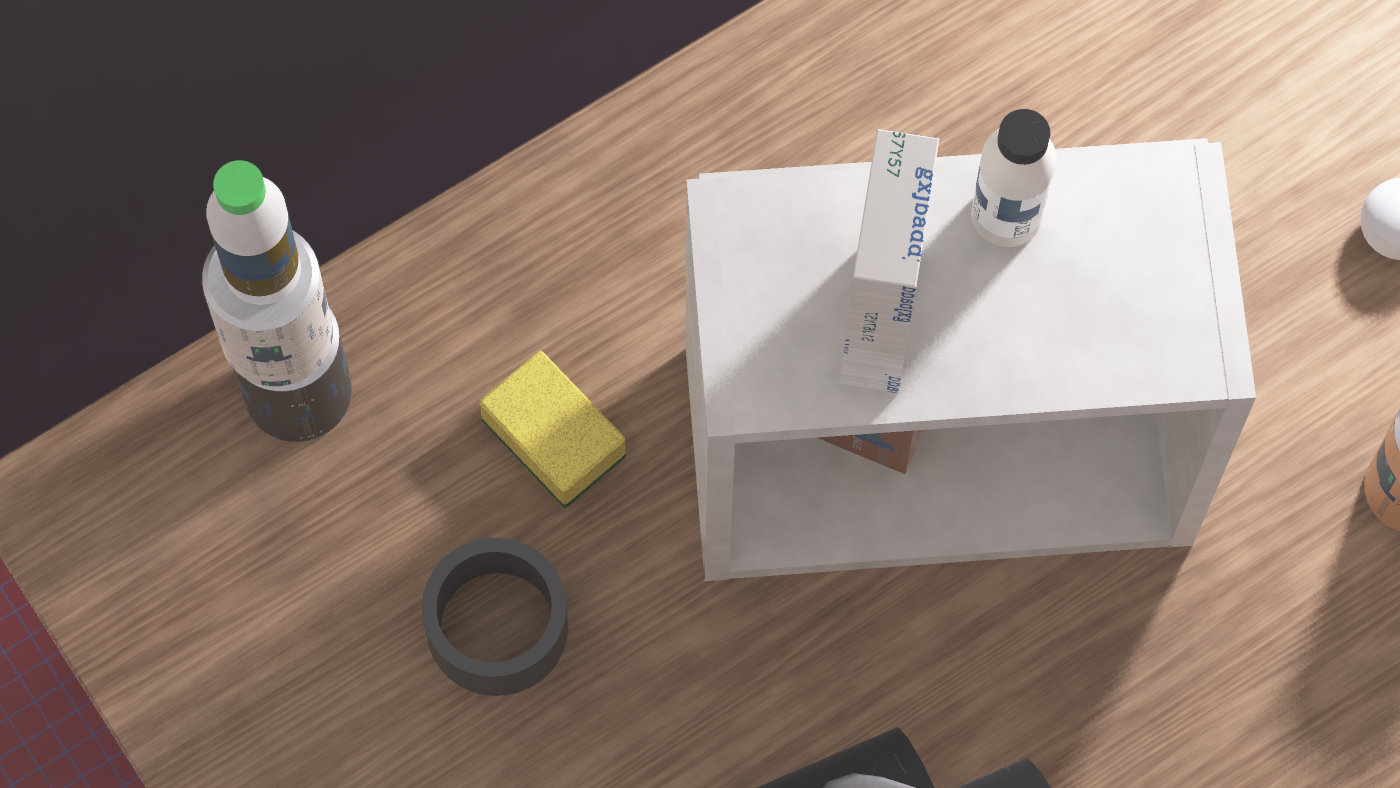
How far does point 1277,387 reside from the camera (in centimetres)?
256.8

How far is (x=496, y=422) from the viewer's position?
2.519 m

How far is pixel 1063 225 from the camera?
2289 mm

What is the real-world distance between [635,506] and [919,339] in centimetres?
34.3

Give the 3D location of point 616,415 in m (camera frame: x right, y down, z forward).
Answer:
(-0.057, 0.015, 2.558)

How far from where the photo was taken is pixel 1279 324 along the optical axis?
8.476 feet

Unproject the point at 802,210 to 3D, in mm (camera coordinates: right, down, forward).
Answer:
(63, -113, 2291)

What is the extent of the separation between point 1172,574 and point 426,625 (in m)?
0.505

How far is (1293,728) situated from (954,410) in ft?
1.314

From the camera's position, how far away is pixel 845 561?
8.222 ft

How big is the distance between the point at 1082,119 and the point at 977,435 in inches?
10.10

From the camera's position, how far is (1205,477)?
239.0 cm

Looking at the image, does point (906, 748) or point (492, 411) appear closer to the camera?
point (906, 748)

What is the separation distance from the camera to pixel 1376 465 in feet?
8.182

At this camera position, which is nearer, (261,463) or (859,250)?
(859,250)

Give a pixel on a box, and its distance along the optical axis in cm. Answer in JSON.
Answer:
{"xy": [888, 260], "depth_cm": 209.1}

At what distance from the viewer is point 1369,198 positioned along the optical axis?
2.574 metres

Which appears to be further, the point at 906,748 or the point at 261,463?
the point at 261,463
